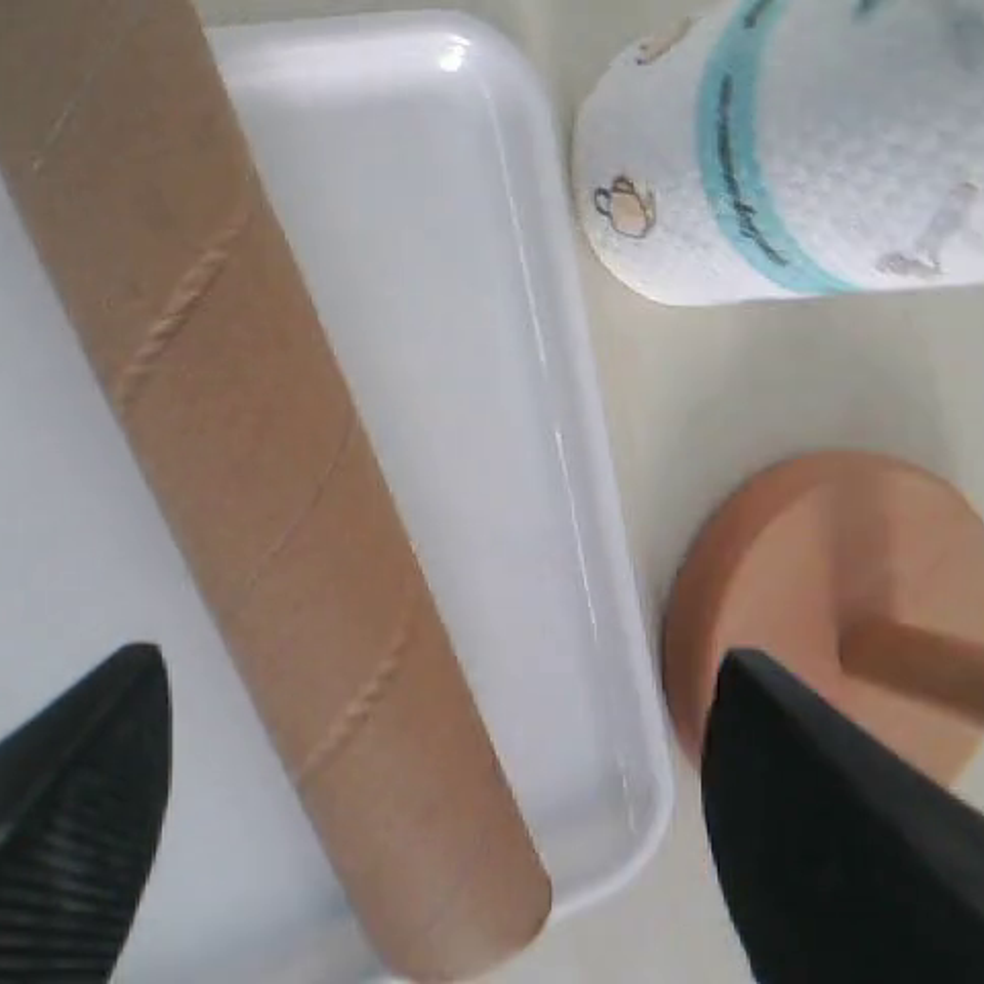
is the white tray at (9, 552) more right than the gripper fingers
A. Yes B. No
B
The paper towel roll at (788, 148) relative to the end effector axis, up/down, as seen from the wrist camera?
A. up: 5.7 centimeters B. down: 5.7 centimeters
A
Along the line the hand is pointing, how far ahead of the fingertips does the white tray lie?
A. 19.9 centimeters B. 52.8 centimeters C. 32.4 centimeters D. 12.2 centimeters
D
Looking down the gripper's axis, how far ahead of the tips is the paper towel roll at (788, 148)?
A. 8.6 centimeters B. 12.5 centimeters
B
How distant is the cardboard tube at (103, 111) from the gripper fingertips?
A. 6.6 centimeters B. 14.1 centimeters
B
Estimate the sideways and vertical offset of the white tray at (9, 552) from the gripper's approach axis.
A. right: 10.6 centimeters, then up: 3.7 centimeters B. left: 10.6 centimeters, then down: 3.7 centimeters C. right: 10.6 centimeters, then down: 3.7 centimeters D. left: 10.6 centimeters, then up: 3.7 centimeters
B
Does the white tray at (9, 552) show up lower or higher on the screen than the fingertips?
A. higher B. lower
A
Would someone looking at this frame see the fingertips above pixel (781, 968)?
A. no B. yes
B
